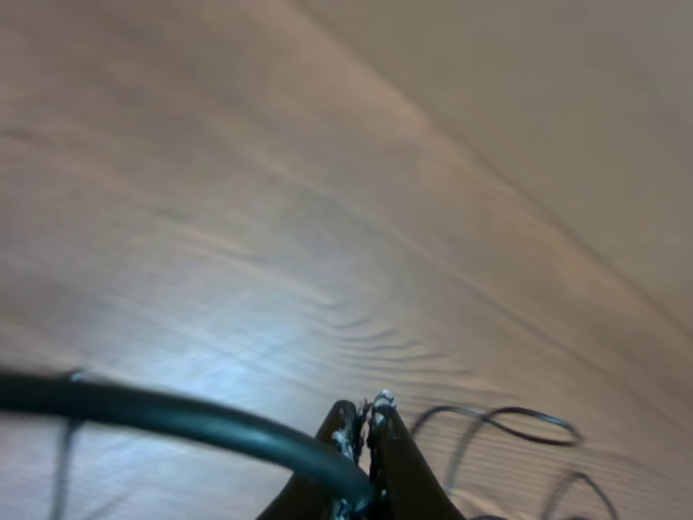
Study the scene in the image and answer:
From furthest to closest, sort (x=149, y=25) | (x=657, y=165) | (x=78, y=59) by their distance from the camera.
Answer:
(x=657, y=165) → (x=149, y=25) → (x=78, y=59)

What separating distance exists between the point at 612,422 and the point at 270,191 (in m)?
0.56

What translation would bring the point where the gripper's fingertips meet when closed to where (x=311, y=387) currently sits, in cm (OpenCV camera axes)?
(-3.4, 7.7, 31.4)

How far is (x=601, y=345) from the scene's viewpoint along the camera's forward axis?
648 mm

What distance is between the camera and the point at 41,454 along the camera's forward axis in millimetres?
306

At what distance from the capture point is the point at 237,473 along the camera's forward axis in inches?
14.35

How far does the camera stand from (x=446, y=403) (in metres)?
0.48

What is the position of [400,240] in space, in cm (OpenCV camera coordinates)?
(5.7, -2.0, 48.9)

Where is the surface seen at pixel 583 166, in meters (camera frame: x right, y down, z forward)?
(0.280, -0.110, 0.537)

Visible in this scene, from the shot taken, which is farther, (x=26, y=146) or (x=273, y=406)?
(x=273, y=406)

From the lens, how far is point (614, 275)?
697 mm

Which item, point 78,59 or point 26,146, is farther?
point 78,59

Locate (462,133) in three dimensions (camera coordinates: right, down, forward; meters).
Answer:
(0.140, -0.152, 0.558)

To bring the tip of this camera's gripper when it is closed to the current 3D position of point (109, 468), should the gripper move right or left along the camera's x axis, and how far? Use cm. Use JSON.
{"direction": "left", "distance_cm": 16.4}

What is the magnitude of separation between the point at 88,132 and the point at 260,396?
240 millimetres

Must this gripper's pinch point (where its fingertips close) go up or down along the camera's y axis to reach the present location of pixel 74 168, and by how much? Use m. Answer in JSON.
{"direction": "up", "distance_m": 0.100}

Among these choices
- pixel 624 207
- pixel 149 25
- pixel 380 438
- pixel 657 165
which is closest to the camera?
pixel 380 438

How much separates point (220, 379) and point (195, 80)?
0.25 m

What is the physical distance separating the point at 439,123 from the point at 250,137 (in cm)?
23.9

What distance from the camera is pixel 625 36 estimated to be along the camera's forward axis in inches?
15.33

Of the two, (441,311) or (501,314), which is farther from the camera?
(501,314)

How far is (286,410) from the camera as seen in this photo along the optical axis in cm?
39.3

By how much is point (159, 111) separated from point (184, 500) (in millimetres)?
297

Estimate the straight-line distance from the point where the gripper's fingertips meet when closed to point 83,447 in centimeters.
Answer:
29.9

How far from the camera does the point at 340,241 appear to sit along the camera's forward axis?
1.477 feet

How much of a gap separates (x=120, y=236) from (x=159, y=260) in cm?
3.2

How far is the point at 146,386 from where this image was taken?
34.4 centimetres
